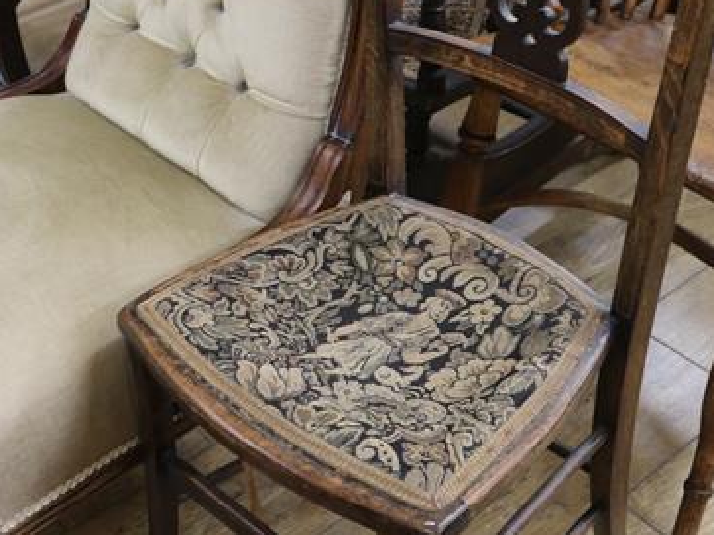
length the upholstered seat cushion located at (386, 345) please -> 0.44 metres
